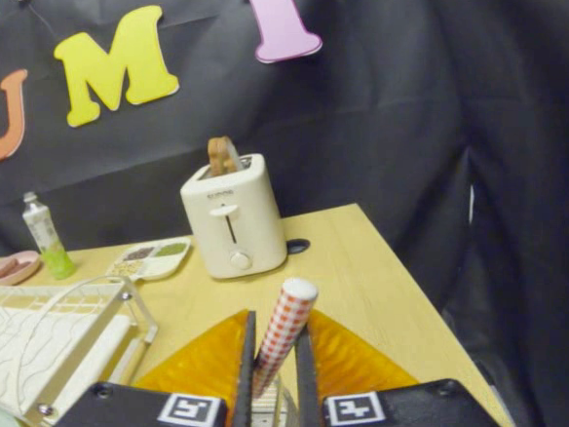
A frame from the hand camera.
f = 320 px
Prompt: Splitting the image with a vertical line between the plastic bottle near 37,216 and the cream toaster, is the cream toaster in the left or right part?
(A) right
(B) left
Response: (A)

Prompt: From the camera's angle, does the cream toaster head right if it's pushed at the plastic bottle near 37,216?
(A) yes
(B) no
Response: (B)

Prompt: Hit the dish rack near 71,353 sideways toward the nearest side edge of the frame. Which way is that, right or left?
(A) left
(B) right
Response: (A)

